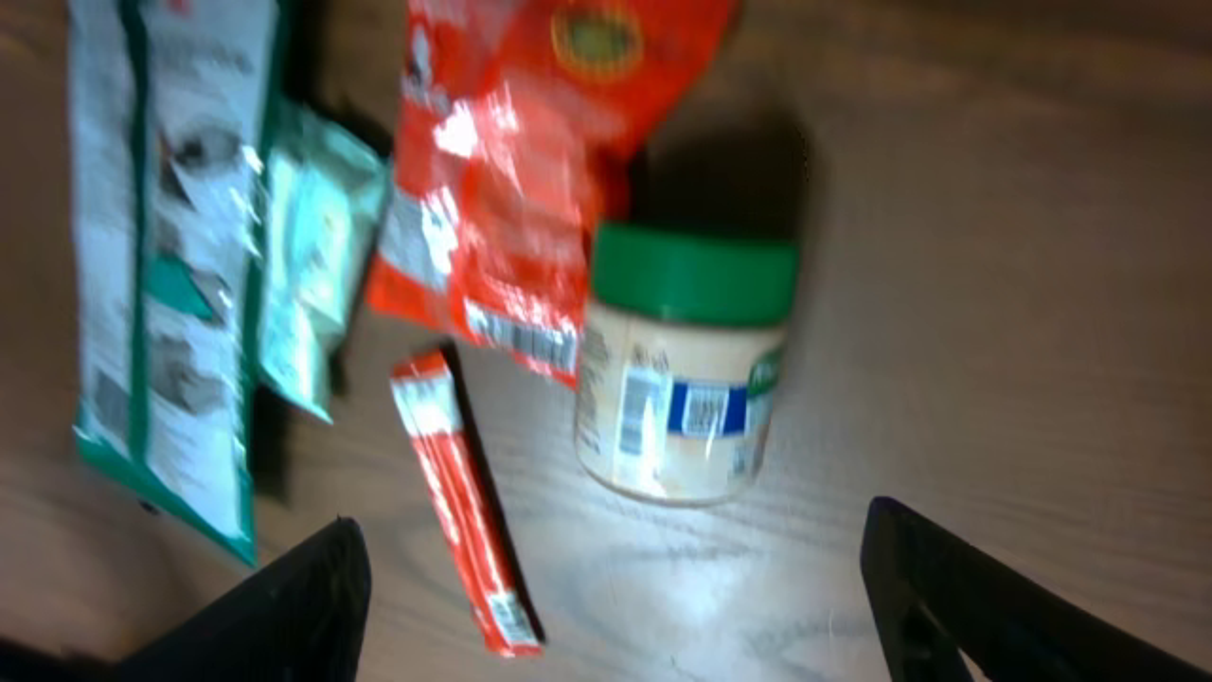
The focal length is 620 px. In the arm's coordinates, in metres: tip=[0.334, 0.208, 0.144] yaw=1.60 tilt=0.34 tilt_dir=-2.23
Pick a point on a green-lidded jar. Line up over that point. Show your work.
Green-lidded jar: at (682, 370)
Going straight down, the gripper lands at: (681, 397)
Error right in the image ≈ 0.000 m
Error up in the image ≈ 0.008 m
Image right, in the arm's axes = (cos(yaw), sin(yaw)) = (cos(1.60), sin(1.60)) = (-0.029, 1.000)
Image up, in the arm's axes = (-sin(yaw), cos(yaw)) = (-1.000, -0.029)
Move = error right * image right + error up * image up = 0.000 * (-0.029, 1.000) + 0.008 * (-1.000, -0.029) = (-0.008, 0.000) m
New position = tip + move = (0.334, 0.208) + (-0.008, 0.000) = (0.326, 0.208) m
Length of the move = sqrt((-0.008)^2 + 0.000^2) = 0.008 m
Lined up before moving (within 0.02 m)? 0.008 < 0.02, so yes
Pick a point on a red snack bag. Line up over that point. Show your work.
Red snack bag: at (514, 190)
Going straight down, the gripper lands at: (681, 397)
Error right in the image ≈ -0.062 m
Error up in the image ≈ 0.059 m
Image right, in the arm's axes = (cos(yaw), sin(yaw)) = (cos(1.60), sin(1.60)) = (-0.029, 1.000)
Image up, in the arm's axes = (-sin(yaw), cos(yaw)) = (-1.000, -0.029)
Move = error right * image right + error up * image up = -0.062 * (-0.029, 1.000) + 0.059 * (-1.000, -0.029) = (-0.057, -0.064) m
New position = tip + move = (0.334, 0.208) + (-0.057, -0.064) = (0.277, 0.144) m
Length of the move = sqrt((-0.057)^2 + (-0.064)^2) = 0.086 m
Lined up before moving (within 0.02 m)? 0.086 >= 0.02, so no
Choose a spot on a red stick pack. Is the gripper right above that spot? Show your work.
Red stick pack: at (464, 501)
Going straight down, the gripper lands at: (681, 397)
Error right in the image ≈ -0.105 m
Error up in the image ≈ -0.077 m
Image right, in the arm's axes = (cos(yaw), sin(yaw)) = (cos(1.60), sin(1.60)) = (-0.029, 1.000)
Image up, in the arm's axes = (-sin(yaw), cos(yaw)) = (-1.000, -0.029)
Move = error right * image right + error up * image up = -0.105 * (-0.029, 1.000) + (-0.077) * (-1.000, -0.029) = (0.080, -0.103) m
New position = tip + move = (0.334, 0.208) + (0.080, -0.103) = (0.414, 0.105) m
Length of the move = sqrt(0.080^2 + (-0.103)^2) = 0.130 m
Lined up (within 0.02 m)? 0.130 >= 0.02, so no
